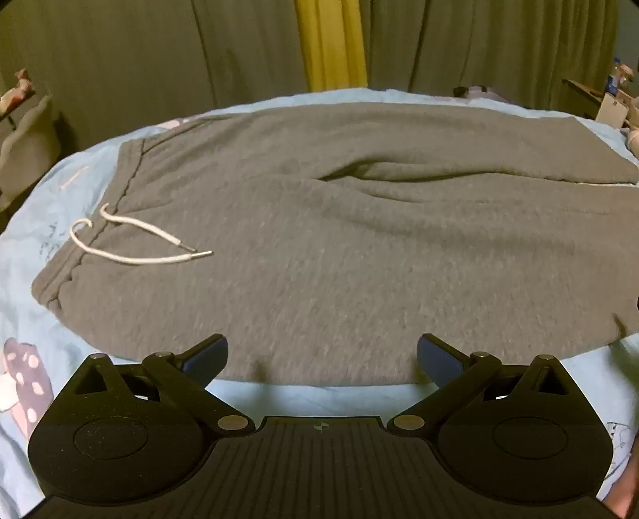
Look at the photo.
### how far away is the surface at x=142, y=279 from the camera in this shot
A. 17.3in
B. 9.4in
B

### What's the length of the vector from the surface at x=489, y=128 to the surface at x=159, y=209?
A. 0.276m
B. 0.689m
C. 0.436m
C

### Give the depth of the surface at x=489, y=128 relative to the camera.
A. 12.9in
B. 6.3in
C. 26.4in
A

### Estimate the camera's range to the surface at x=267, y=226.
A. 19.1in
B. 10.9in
B

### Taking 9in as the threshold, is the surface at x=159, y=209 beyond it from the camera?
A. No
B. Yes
B

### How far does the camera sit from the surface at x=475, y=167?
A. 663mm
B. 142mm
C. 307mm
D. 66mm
C

